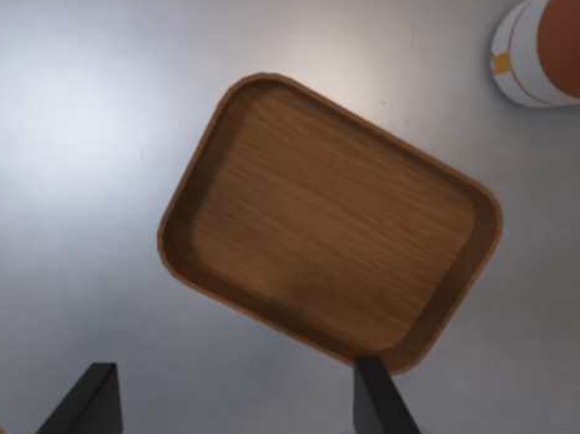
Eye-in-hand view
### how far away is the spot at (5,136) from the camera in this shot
Roughly 19.1 cm.

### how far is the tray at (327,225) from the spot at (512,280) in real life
It's about 11.0 cm.

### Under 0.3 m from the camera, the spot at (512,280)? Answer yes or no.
Yes

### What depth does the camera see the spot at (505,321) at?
It's 22.7 cm away.

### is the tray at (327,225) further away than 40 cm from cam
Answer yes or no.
No

